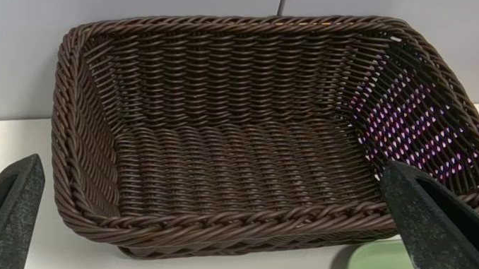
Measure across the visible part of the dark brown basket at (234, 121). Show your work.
True size: about 18.7 cm
Edges: (275, 17), (286, 248)
Size in the image = sqrt((286 - 275)^2 + (248 - 17)^2) = 231 px
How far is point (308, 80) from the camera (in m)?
0.41
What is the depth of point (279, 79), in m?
0.41
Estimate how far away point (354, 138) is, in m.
0.43
